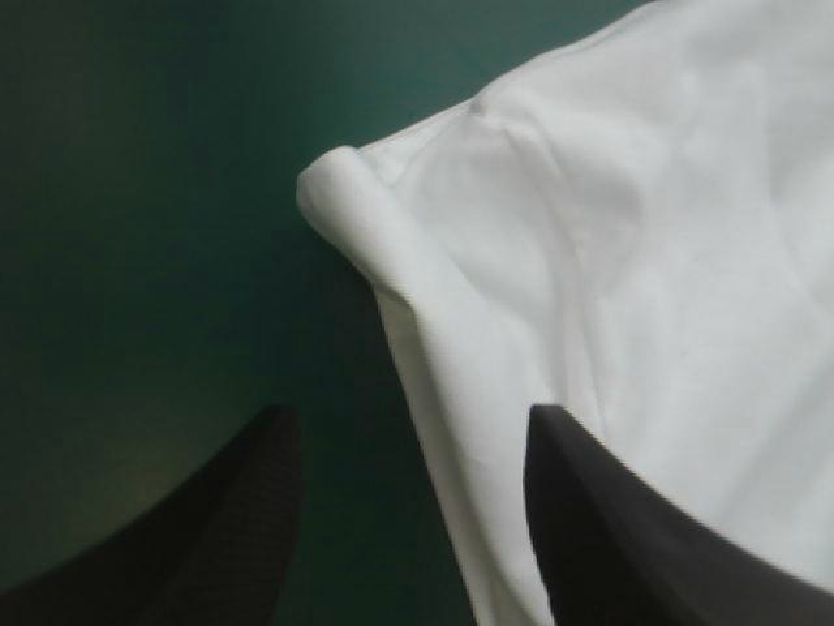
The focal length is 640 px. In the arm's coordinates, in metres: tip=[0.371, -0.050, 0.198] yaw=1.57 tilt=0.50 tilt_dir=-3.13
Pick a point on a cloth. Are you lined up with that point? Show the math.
Cloth: pixel (597, 240)
Where the gripper would land: (418, 412)
Gap right in the picture ~ 0.065 m
Gap up in the picture ~ 0.059 m
Picture right, in the arm's axes = (cos(yaw), sin(yaw)) = (cos(1.57), sin(1.57)) = (0.001, 1.000)
Picture up, in the arm's axes = (-sin(yaw), cos(yaw)) = (-1.000, 0.001)
Move = gap right * picture right + gap up * picture up = 0.065 * (0.001, 1.000) + 0.059 * (-1.000, 0.001) = (-0.059, 0.065) m
New position = tip + move = (0.371, -0.050) + (-0.059, 0.065) = (0.312, 0.015) m
Length of the move = sqrt((-0.059)**2 + 0.065**2) = 0.088 m
Lined up (within 0.02 m)? 0.088 >= 0.02, so no
